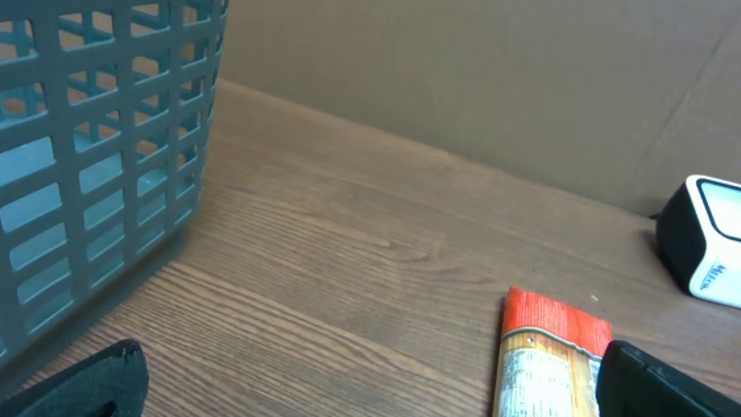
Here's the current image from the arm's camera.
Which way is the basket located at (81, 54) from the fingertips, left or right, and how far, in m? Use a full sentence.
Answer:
Compared with the fingertips, the basket located at (81, 54) sits off to the side by 0.115 meters left.
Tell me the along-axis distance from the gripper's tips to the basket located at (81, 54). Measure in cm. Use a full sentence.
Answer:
Looking down the gripper's axis, the fingertips are behind the basket located at (81, 54) by 11.2 centimeters.
